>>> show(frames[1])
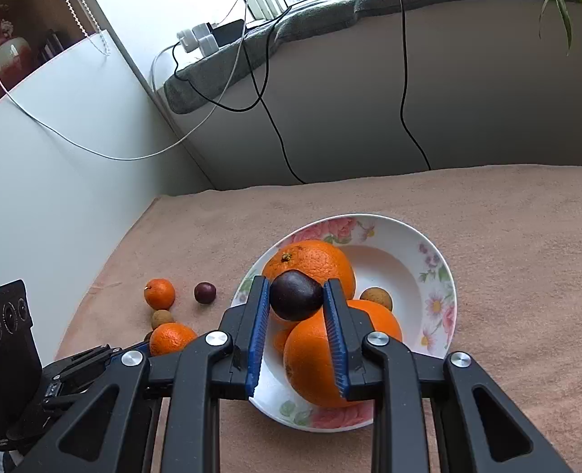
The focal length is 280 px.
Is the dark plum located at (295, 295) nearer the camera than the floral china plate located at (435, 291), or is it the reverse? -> the dark plum
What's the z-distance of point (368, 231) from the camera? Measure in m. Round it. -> approx. 0.23 meters
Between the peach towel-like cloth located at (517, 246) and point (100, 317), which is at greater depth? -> point (100, 317)
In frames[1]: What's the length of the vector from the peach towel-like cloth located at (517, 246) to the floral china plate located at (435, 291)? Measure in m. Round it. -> approx. 0.09 meters
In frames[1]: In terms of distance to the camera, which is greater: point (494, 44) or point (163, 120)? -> point (163, 120)
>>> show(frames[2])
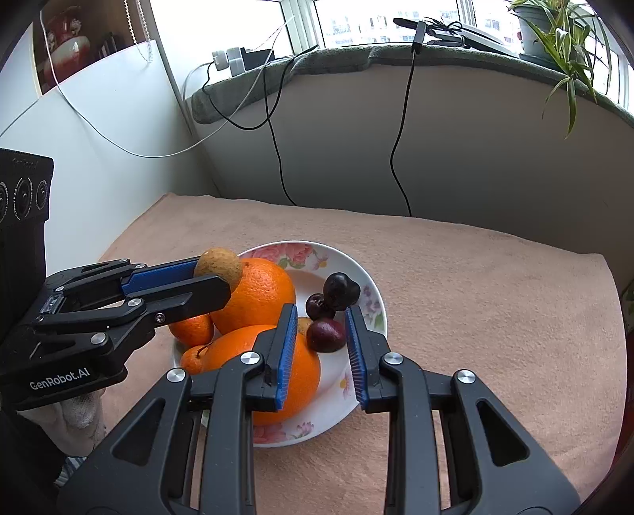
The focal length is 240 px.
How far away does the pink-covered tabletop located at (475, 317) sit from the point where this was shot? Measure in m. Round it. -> approx. 0.17 meters
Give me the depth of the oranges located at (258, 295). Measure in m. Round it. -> approx. 0.16 meters
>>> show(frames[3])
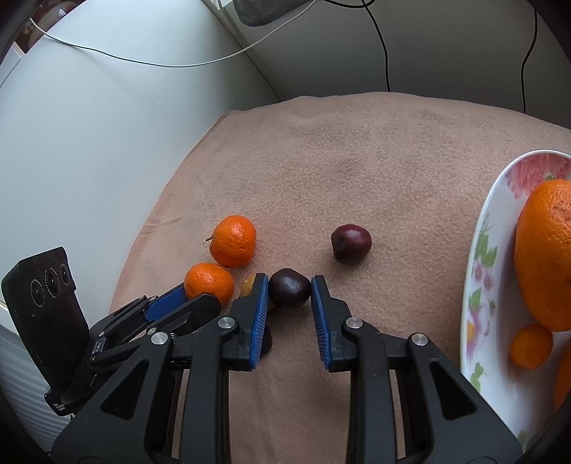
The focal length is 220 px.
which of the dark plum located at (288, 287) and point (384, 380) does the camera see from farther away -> the dark plum located at (288, 287)
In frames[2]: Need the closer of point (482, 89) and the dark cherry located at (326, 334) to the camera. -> the dark cherry located at (326, 334)
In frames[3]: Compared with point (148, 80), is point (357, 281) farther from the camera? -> nope
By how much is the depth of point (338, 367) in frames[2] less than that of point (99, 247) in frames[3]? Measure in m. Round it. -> 0.07 meters
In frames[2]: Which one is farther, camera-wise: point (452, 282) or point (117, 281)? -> point (452, 282)
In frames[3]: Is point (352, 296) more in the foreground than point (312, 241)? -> yep
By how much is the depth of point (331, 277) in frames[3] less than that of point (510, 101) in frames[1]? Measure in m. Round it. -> 0.13 meters
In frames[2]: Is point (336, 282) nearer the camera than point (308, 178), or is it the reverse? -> point (336, 282)
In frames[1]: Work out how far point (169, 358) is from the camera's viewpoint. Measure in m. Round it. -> approx. 0.08 meters
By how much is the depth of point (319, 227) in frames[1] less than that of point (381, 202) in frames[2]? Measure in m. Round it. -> 0.16 meters
